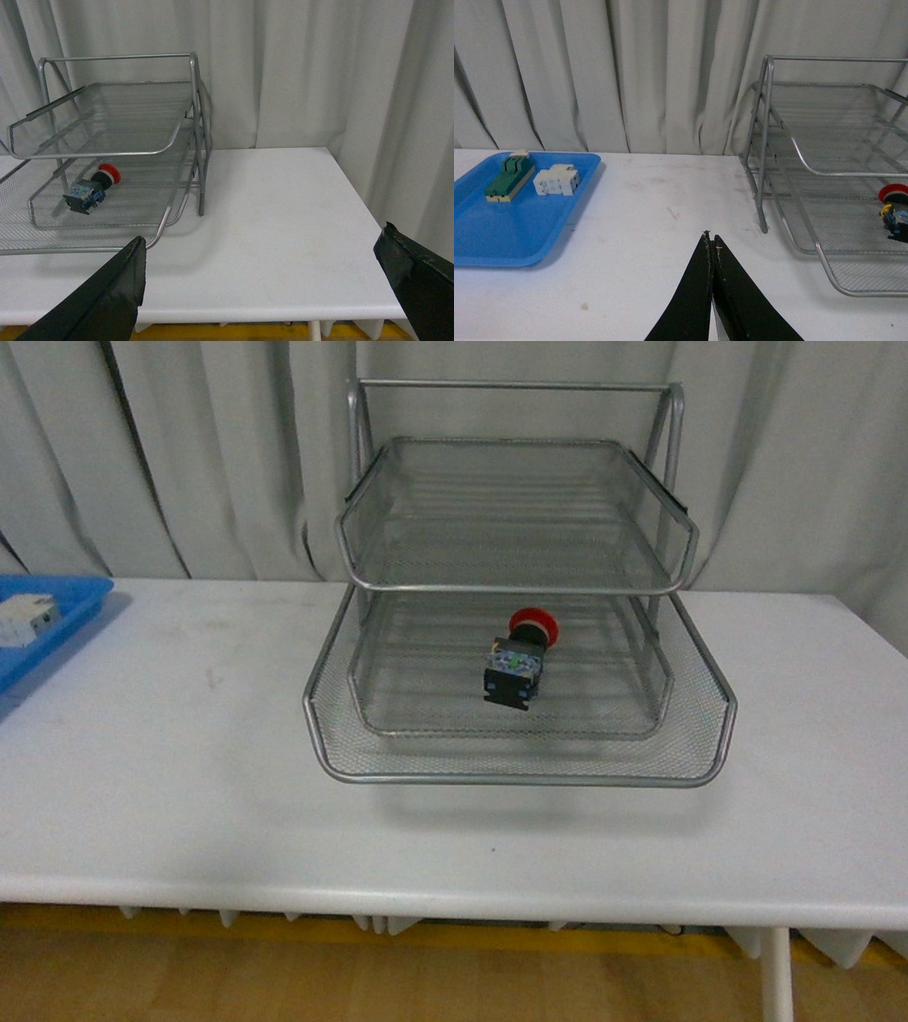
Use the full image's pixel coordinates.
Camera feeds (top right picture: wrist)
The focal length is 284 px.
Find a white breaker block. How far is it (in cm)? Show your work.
Pixel: (557, 180)
Edges: (534, 178), (579, 180)
Apparent span = sqrt((579 - 534)**2 + (180 - 178)**2) = 45 px
Real span ~ 8.7 cm
Distance = focal length * real span / apparent span = 284 * 8.7 / 45 = 54.9 cm
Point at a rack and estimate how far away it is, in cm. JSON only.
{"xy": [764, 142], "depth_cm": 49.3}
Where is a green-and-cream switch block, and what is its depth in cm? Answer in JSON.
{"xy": [508, 178], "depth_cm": 57.2}
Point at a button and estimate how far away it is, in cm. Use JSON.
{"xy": [895, 210], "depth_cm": 34.6}
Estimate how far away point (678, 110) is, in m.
0.643
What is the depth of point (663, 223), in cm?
51.0
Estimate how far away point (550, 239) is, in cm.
43.8
